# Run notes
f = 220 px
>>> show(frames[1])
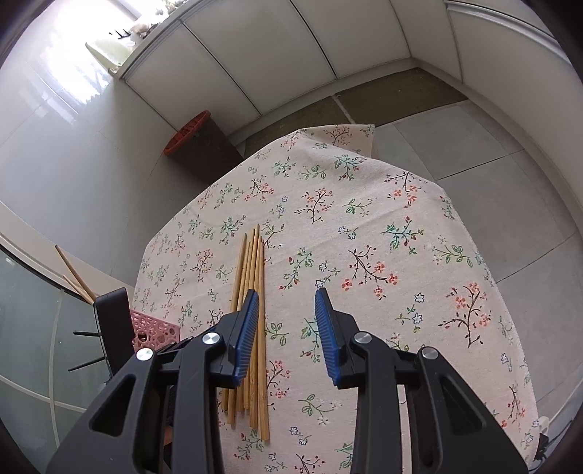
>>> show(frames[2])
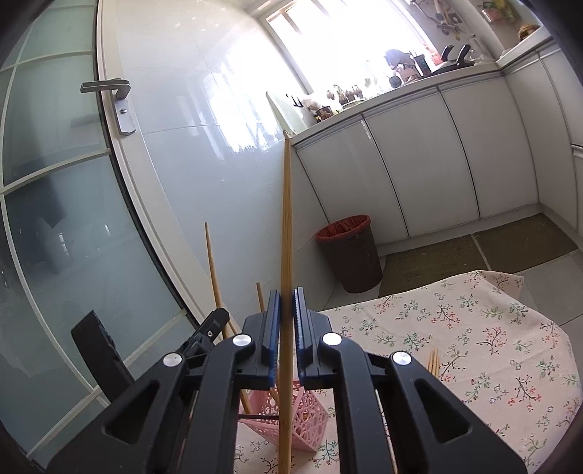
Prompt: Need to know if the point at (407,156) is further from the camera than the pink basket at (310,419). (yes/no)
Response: Yes.

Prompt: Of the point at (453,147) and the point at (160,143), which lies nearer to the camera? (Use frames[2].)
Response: The point at (160,143) is in front.

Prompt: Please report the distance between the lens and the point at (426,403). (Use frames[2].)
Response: 4.7 cm from the camera.

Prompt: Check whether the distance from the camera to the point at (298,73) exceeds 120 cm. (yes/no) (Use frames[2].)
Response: Yes.

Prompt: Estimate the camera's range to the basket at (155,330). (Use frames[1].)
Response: I'd estimate 26.5 cm.

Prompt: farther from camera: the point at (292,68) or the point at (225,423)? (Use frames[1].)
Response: The point at (292,68), it's more distant.

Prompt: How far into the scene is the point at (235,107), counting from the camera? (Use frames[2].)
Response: Maybe 83.0 cm.

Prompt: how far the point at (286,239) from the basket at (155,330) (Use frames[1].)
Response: About 23.0 cm.

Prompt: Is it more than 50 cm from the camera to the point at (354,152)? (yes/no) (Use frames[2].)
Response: Yes.

